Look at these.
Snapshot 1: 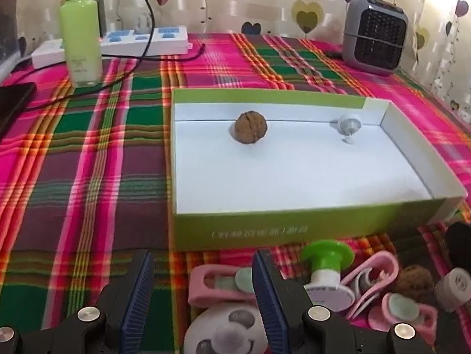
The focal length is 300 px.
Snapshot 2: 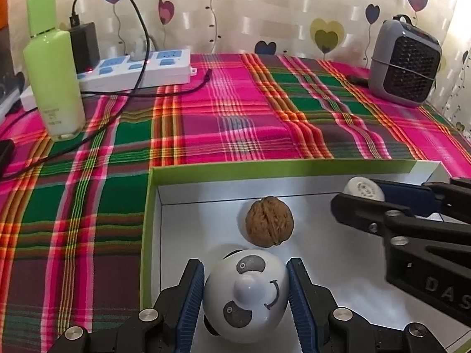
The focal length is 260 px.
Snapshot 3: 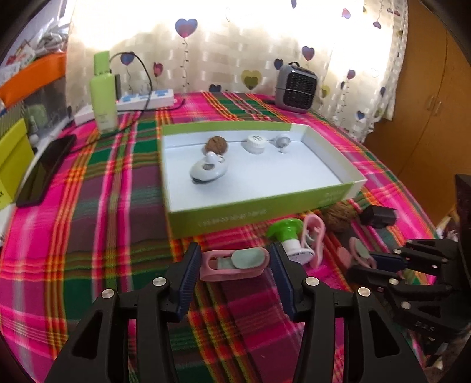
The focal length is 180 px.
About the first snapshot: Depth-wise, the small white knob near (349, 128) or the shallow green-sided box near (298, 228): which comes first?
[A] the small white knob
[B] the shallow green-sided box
[B]
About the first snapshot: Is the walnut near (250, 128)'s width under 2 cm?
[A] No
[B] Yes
[A]
